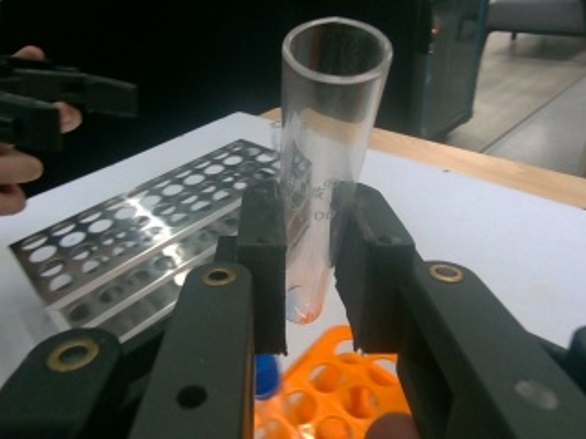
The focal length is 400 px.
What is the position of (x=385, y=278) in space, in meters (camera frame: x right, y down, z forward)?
(0.018, 0.012, 0.079)

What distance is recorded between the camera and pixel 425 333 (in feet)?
0.218

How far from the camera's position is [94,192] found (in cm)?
51.6

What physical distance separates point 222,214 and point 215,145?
0.307m

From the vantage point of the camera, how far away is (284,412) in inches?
8.05

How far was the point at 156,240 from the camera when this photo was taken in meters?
0.298

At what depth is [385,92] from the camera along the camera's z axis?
1583 mm

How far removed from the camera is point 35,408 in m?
0.047

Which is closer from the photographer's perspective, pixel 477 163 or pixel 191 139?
pixel 477 163

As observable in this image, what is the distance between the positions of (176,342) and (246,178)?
12.37 inches

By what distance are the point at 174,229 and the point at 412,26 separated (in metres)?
1.434

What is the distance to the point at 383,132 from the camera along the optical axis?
63.9 centimetres

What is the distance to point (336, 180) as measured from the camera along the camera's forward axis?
0.076 meters

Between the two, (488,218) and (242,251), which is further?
(488,218)

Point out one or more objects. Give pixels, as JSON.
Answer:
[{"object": "clear glass tube", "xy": [328, 138]}]

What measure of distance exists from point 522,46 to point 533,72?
0.813 metres

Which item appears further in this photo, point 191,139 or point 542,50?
point 542,50

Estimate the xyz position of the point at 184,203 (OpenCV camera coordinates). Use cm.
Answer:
(-9.3, -1.3, 33.6)
